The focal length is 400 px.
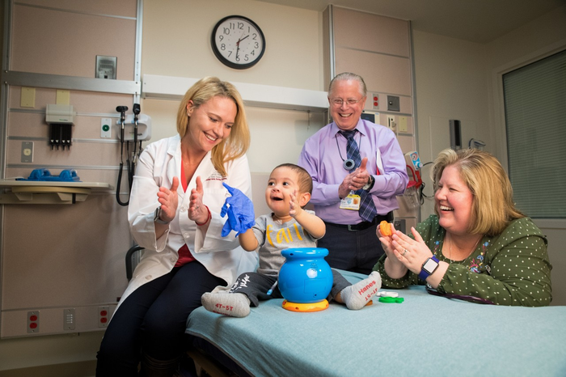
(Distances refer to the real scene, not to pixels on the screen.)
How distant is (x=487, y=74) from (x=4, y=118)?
4663 mm

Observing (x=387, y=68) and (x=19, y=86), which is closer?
(x=19, y=86)

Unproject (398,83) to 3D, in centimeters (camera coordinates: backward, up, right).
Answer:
(-384, 102, 112)

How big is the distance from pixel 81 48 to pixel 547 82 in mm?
4224

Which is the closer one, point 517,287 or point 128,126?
point 517,287

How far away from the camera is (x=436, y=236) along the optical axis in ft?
5.24

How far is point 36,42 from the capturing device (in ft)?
9.30

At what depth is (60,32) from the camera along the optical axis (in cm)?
289

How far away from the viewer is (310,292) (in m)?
1.20

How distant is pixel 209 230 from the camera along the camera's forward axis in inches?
66.1

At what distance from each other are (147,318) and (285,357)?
0.77 m

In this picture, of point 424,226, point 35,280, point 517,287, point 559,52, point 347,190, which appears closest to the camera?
point 517,287

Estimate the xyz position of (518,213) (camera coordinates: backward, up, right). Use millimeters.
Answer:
(-1425, -89, 850)

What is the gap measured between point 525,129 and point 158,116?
365 cm

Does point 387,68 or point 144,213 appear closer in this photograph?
point 144,213

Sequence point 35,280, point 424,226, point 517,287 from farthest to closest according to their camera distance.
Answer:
point 35,280 > point 424,226 > point 517,287

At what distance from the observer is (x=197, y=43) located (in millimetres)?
3354

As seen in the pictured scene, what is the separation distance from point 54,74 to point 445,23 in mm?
3599

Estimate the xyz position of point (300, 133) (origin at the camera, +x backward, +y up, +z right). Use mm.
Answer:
(-3596, 504, 158)

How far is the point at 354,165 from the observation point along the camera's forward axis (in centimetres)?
255

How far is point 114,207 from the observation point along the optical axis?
2.90m

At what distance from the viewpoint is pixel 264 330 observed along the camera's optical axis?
1.04 meters

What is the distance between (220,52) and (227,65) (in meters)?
0.11
